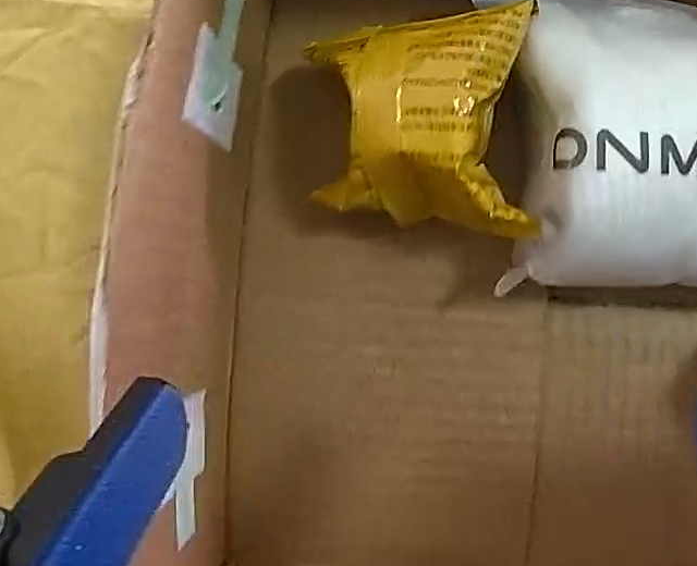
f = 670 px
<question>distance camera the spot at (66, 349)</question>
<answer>About 25.1 centimeters</answer>
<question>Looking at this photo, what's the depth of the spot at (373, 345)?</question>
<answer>About 24.5 centimeters</answer>
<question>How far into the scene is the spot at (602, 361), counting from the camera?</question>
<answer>About 24.2 centimeters</answer>
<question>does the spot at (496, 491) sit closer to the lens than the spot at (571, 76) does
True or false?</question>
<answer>False</answer>
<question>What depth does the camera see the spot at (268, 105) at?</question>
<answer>About 24.6 centimeters</answer>
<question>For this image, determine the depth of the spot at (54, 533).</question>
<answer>About 7.9 centimeters</answer>
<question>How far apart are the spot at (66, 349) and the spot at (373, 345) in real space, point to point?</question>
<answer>About 12.1 centimeters</answer>
